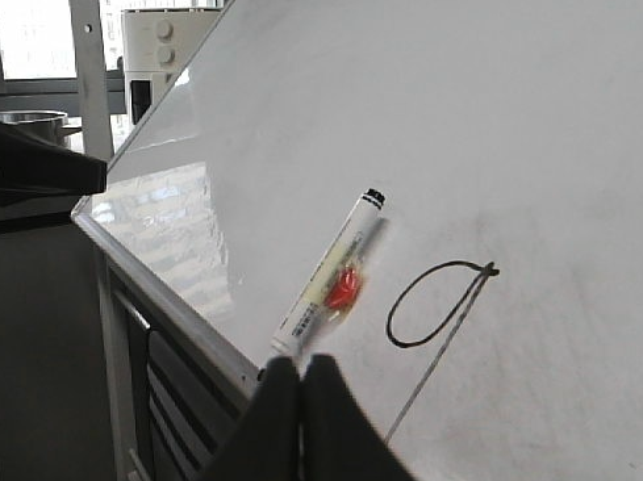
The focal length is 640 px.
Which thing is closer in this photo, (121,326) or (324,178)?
(324,178)

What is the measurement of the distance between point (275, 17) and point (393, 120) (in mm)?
353

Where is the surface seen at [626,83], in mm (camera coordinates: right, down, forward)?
(162, -83, 347)

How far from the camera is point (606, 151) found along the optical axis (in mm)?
333

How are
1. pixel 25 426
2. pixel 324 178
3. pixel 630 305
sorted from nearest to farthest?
1. pixel 630 305
2. pixel 324 178
3. pixel 25 426

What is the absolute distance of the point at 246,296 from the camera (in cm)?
49.3

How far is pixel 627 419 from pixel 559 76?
0.207 metres

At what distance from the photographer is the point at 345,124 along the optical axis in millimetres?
527

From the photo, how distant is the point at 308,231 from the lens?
481 mm

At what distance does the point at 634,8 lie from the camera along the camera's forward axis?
37.0 centimetres

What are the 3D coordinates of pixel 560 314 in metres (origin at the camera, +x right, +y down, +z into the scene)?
(0.111, 0.034, 0.303)

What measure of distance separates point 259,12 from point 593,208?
23.51 inches

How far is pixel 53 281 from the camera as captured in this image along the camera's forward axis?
1.135m

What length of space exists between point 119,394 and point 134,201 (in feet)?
1.436

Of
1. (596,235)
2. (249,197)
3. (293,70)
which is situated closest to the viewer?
(596,235)

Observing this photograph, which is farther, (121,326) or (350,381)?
(121,326)

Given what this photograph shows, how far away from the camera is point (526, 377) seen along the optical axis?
0.981ft

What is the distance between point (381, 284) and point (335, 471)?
32.1cm

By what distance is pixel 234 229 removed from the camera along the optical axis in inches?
22.29

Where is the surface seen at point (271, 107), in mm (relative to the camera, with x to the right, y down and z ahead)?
(-51, -135, 646)

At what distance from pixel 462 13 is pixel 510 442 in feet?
1.078

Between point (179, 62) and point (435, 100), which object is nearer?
point (435, 100)

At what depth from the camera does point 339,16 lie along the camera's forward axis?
64.3 cm
